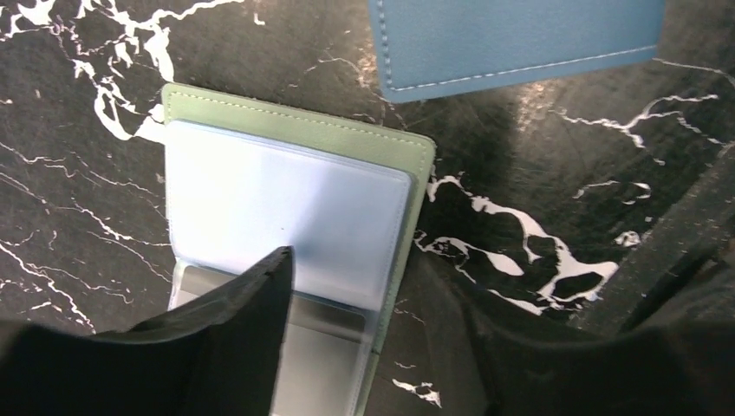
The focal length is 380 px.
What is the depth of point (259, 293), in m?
0.100
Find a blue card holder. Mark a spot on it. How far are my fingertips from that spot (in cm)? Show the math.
Where the fingertips would meet: at (354, 256), depth ~ 14.9 cm
Blue card holder: at (471, 45), depth ~ 9.8 cm
Forward = object depth - fingertip depth = 9.8 - 14.9 = -5.1 cm
Right of the fingertips ~ 3.1 cm
Down from the fingertips ~ -6.1 cm
Total distance = sqrt(forward**2 + right**2 + down**2) = sqrt((-5.1)**2 + 3.1**2 + (-6.1)**2) = 8.5 cm
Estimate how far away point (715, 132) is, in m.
0.114
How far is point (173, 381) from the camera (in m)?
0.055
